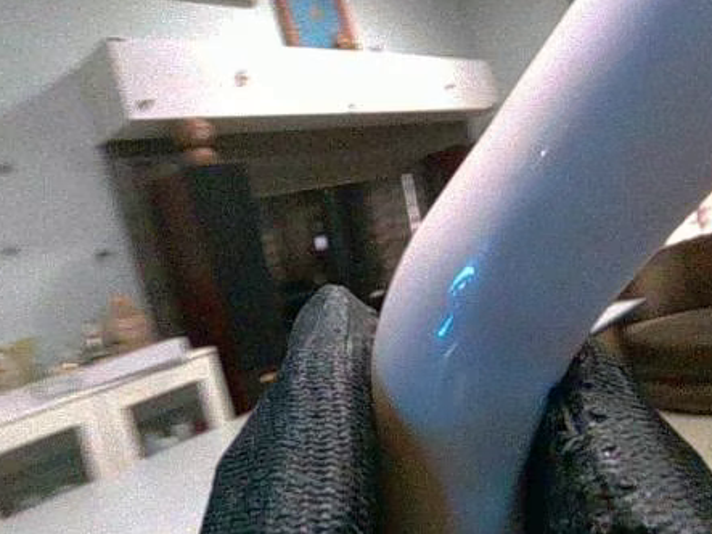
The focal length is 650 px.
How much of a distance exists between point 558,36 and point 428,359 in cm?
3.9

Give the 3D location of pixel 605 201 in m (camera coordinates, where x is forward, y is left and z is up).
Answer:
(0.065, -0.025, 0.007)

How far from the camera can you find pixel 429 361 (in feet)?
0.225

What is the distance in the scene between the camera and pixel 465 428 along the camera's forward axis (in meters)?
0.068

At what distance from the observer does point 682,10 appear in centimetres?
6.2

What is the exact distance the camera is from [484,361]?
67mm

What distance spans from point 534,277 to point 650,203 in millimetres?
14

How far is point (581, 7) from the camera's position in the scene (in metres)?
0.079

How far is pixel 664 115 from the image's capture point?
6.3 cm

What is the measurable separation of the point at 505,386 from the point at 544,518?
1.3cm

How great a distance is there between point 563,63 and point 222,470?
0.177 feet

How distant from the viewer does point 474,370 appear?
0.067 metres

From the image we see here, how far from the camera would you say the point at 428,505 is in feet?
0.235

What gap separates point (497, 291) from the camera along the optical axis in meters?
0.066

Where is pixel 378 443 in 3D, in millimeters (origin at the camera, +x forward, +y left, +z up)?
(70, -2, -19)

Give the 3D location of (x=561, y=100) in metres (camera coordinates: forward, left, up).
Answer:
(0.066, -0.021, 0.017)
